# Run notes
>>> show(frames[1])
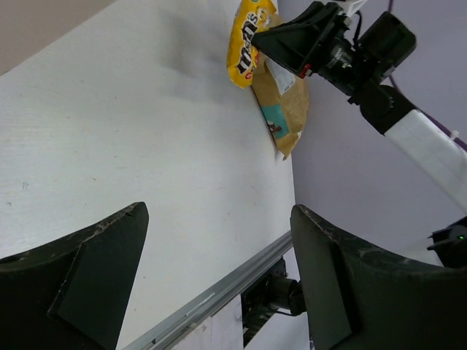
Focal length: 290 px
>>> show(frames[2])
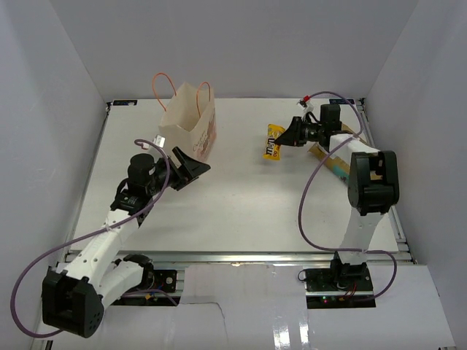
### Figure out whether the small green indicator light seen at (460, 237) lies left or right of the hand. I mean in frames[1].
right

